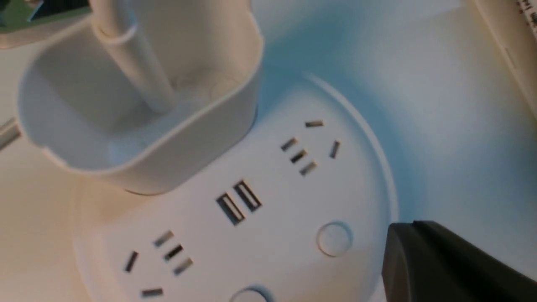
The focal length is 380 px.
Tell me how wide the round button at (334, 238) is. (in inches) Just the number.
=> 0.5
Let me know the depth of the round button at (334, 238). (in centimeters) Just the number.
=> 13.9
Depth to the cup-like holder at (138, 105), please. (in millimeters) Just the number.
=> 146
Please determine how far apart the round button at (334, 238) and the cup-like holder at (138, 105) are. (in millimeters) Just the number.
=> 90
